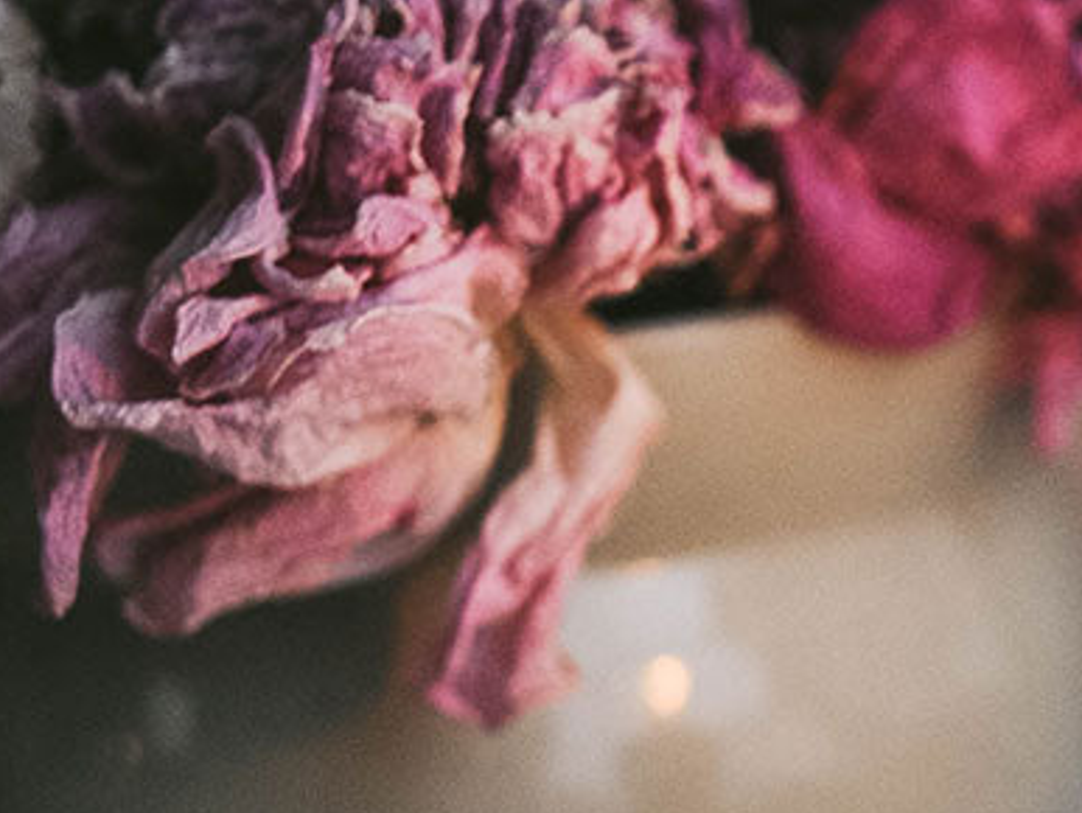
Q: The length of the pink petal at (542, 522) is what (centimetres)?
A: 4.6 cm
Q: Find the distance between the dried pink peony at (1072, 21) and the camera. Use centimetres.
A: 57.2 cm
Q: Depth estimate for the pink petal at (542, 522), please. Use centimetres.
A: 55.5 cm
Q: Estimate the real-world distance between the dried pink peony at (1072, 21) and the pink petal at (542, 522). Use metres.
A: 0.084 m
